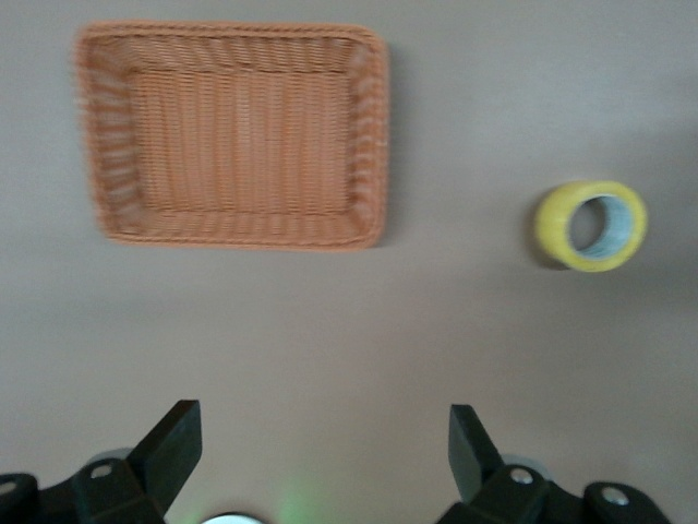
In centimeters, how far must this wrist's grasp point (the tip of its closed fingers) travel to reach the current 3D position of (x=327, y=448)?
52.0

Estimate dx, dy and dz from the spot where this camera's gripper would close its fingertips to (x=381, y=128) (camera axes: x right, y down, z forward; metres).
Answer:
(0.042, -0.215, 0.302)

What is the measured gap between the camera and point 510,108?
1.708 ft

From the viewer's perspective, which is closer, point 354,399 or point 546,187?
point 546,187

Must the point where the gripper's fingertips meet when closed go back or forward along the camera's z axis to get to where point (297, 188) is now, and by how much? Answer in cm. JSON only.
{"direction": "forward", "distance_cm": 38.3}

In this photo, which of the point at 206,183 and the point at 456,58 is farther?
the point at 206,183

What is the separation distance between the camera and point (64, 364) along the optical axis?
2.012ft

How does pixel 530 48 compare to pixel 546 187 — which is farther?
pixel 546 187

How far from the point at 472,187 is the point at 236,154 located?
0.306 m

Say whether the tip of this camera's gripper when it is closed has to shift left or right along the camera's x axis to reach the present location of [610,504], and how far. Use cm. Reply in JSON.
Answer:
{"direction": "right", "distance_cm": 6.8}

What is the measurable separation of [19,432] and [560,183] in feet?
2.833

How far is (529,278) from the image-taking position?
22.51 inches

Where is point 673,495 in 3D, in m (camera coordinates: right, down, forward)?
(0.492, 0.350, 0.644)

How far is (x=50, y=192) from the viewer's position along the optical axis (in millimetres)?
555

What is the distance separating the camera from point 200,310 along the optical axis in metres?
0.590

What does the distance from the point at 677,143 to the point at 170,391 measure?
0.765 metres

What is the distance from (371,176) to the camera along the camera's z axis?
488 millimetres

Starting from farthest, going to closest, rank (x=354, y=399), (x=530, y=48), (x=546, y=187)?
(x=354, y=399) → (x=546, y=187) → (x=530, y=48)

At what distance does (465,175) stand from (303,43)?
249mm

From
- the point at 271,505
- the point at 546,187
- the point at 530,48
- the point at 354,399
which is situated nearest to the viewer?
the point at 530,48

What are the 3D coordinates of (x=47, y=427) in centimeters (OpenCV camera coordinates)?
(-46.5, 24.5, 63.9)

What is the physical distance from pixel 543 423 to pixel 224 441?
1.573 feet

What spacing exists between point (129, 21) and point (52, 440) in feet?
1.991

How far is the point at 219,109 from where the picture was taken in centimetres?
52.4

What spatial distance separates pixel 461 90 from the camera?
51.6 centimetres

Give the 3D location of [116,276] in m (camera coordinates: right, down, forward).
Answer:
(-0.327, 0.014, 0.581)

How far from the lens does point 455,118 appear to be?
0.524 metres
